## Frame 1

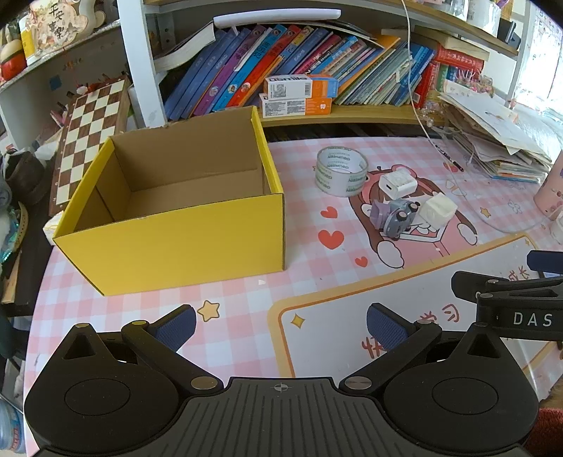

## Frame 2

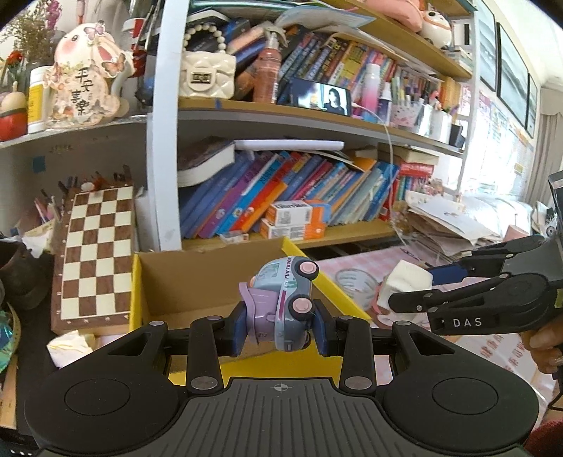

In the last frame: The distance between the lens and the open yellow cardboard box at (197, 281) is 39 cm.
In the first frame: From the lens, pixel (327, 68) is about 47 cm away.
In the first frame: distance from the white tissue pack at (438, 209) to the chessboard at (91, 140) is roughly 59 cm
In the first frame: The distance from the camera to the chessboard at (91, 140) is 36 cm.
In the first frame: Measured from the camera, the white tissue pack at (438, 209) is 34 cm away.
